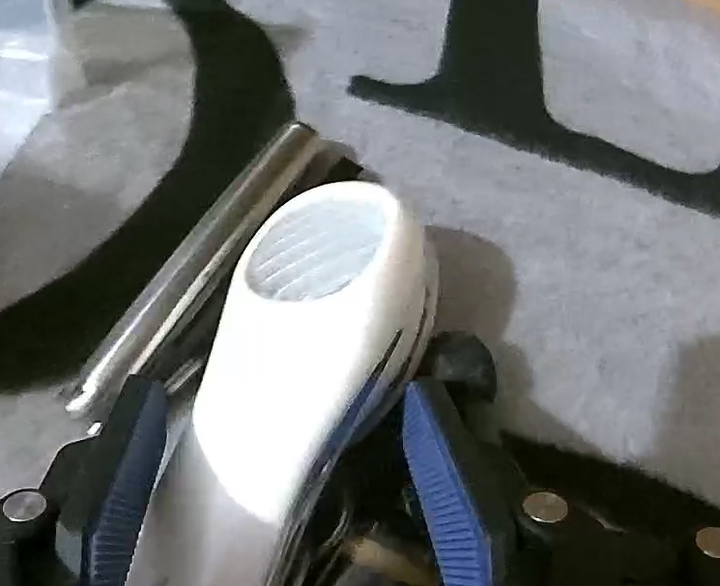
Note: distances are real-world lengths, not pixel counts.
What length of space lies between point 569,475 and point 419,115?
0.411ft

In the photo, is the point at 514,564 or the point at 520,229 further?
the point at 520,229

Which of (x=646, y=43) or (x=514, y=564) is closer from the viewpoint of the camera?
(x=514, y=564)

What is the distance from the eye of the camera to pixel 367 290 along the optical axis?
0.111m

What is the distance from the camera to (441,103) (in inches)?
7.96

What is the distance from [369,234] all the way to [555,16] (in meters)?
0.184

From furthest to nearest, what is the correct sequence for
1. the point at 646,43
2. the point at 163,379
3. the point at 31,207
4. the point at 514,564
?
1. the point at 646,43
2. the point at 31,207
3. the point at 163,379
4. the point at 514,564

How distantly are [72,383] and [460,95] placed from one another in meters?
0.160

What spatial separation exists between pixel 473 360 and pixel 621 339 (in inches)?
2.39

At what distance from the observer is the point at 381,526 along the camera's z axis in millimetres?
117

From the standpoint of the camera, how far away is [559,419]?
0.480 ft

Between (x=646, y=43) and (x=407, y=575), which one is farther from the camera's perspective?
(x=646, y=43)

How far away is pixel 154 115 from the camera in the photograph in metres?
0.183

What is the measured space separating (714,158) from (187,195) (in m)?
0.202

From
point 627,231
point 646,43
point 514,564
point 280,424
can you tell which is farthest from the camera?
point 646,43

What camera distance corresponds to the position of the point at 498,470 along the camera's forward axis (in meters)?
0.087

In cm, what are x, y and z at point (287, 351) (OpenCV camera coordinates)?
(-1.3, 1.1, 10.8)

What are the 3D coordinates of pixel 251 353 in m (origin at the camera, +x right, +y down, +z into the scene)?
(-0.020, 0.011, 0.110)

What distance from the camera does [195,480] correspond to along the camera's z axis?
10.0cm

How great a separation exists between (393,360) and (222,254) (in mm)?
57

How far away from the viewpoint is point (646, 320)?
166mm

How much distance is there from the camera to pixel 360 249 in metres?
0.120

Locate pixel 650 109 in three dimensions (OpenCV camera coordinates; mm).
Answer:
(122, -72, 217)
